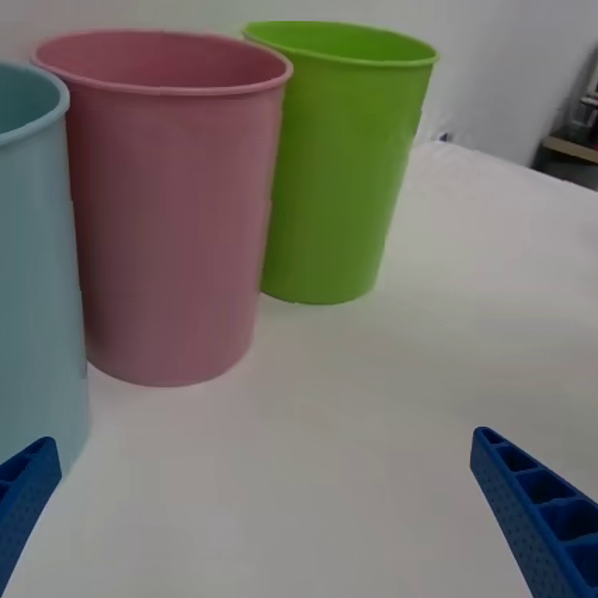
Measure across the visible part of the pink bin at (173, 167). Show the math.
Physical size ≈ 26.6 cm
Opposite edges: (163, 32), (163, 385)
Size in pixels = 385 - 32 = 353 px
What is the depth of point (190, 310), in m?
0.381
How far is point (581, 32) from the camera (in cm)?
125.6
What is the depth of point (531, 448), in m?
0.395
